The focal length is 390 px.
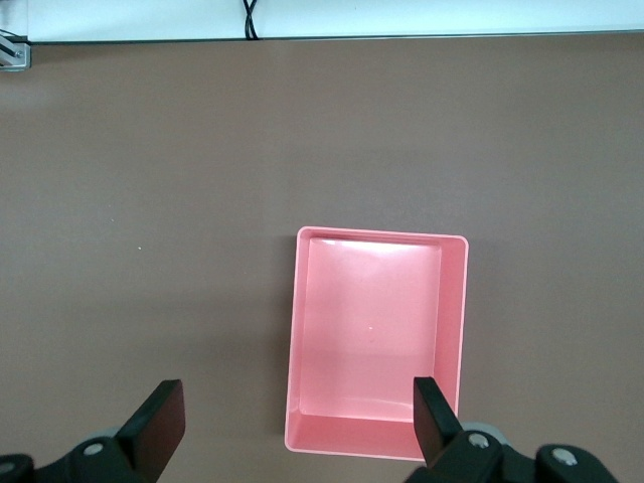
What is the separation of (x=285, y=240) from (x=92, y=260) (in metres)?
0.333

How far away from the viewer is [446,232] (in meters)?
0.638

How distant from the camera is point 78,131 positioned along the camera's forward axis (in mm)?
661

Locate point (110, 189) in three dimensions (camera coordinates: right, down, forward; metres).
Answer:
(-0.365, -0.091, 0.658)

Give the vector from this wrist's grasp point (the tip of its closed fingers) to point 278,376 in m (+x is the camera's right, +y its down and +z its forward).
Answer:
(-0.066, 0.163, 0.482)

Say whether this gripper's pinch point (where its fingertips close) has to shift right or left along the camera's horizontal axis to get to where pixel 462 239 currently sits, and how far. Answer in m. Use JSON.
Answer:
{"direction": "right", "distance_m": 0.204}

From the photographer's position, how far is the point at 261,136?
0.649 meters

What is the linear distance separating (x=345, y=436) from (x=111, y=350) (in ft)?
1.364

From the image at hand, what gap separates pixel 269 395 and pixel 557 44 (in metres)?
0.749

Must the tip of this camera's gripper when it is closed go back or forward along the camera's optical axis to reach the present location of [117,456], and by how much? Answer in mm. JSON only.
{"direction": "back", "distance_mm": 63}

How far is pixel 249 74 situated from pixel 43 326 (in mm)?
554

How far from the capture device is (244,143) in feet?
2.133

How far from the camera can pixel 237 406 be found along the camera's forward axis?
0.648 meters

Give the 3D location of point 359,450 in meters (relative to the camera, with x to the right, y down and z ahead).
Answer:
(0.051, 0.299, 0.558)

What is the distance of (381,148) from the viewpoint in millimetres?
642

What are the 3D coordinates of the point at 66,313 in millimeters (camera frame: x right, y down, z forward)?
(-441, 120, 660)

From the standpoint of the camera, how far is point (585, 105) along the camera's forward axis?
63.0 centimetres

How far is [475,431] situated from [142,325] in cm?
65.5

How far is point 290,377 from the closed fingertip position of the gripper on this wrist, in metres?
0.419

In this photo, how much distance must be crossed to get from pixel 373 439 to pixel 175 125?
0.599 meters

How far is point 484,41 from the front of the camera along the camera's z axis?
63.6 centimetres

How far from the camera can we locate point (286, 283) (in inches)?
25.46
